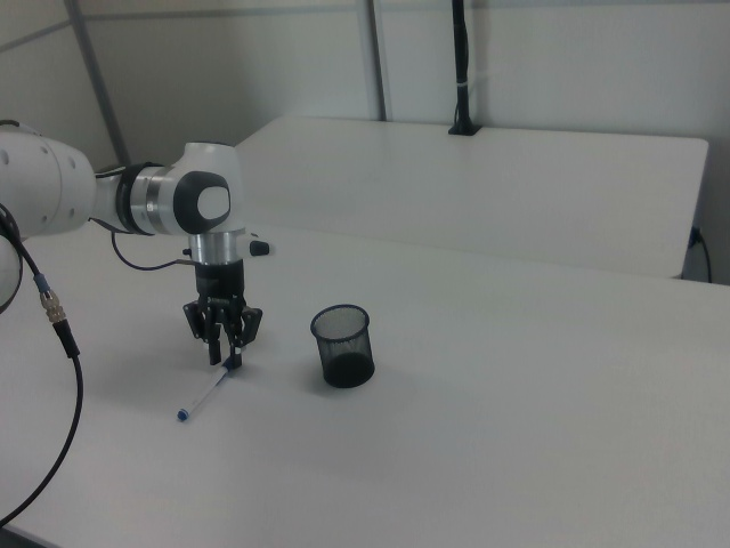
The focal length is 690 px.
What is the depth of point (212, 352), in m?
1.129
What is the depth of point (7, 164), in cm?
67.2
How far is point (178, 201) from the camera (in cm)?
93.5
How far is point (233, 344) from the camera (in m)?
1.102
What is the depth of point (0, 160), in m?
0.668
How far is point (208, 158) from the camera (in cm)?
100.1
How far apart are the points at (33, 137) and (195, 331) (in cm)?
47.1
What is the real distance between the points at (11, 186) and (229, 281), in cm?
42.7
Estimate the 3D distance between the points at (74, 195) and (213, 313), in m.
0.399
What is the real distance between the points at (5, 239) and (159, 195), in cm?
34.1
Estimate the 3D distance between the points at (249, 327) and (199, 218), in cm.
20.8
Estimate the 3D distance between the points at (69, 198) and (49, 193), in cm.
2.4
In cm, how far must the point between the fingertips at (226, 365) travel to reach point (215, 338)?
4.9
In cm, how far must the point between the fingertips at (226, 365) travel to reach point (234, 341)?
5.8
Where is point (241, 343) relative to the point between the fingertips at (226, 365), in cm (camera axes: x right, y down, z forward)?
3.2, -4.2, -4.1
